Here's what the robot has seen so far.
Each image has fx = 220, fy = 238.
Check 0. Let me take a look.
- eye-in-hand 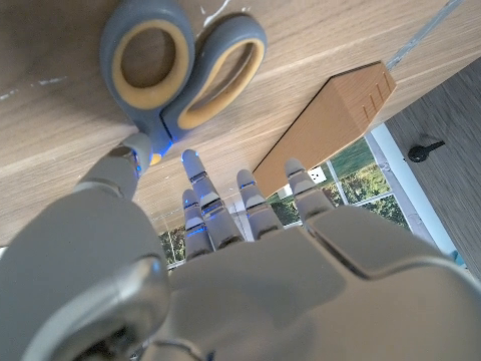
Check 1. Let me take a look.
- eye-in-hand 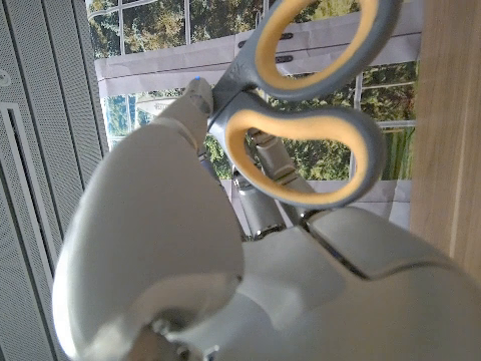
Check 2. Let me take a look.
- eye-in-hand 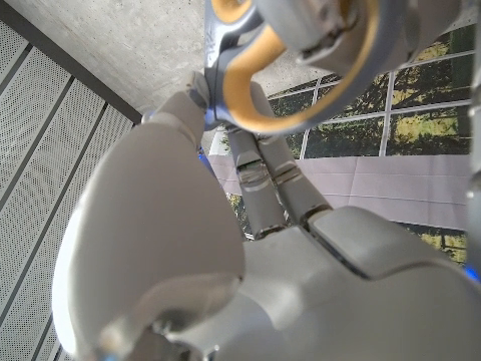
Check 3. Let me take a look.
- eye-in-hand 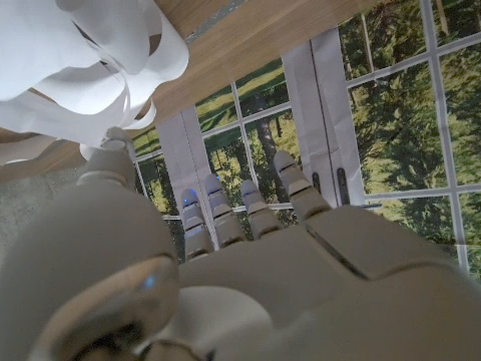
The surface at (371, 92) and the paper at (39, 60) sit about 479 mm from each other.
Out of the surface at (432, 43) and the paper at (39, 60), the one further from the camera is the surface at (432, 43).
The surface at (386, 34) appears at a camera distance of 426 mm.
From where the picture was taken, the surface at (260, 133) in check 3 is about 536 mm away.
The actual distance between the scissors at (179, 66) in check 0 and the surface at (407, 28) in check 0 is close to 189 mm.
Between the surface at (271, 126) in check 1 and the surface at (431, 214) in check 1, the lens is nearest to the surface at (271, 126) in check 1.
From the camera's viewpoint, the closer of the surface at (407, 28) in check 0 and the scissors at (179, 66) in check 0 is the scissors at (179, 66) in check 0.
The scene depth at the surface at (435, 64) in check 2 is 662 mm.
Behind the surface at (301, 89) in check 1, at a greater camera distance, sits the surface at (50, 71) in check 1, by 1031 mm.
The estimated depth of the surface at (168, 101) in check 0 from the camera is 127 mm.
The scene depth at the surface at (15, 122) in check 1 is 950 mm.
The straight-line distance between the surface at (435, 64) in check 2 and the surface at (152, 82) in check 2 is 1071 mm.
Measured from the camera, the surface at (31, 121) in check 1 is 1019 mm away.
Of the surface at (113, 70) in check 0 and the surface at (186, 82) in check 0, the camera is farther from the surface at (186, 82) in check 0.
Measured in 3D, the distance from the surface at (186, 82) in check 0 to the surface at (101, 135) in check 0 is 67 mm.
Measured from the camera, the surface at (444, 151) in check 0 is 1356 mm away.
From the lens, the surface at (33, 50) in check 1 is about 1039 mm away.
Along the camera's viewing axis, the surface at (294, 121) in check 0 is 282 mm out.
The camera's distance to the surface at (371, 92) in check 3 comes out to 441 mm.
